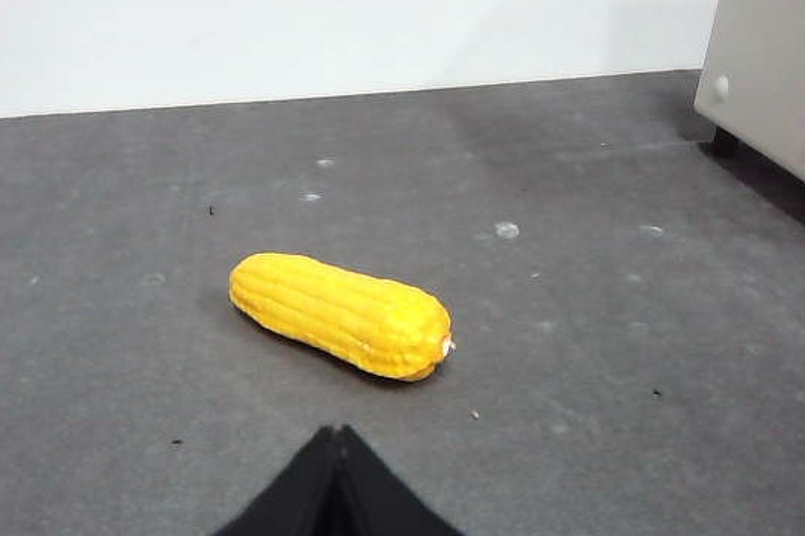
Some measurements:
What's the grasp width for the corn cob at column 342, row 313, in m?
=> In reality, the corn cob at column 342, row 313 is 0.042 metres wide.
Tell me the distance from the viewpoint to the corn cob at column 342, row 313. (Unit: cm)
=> The range from the camera to the corn cob at column 342, row 313 is 32.1 centimetres.
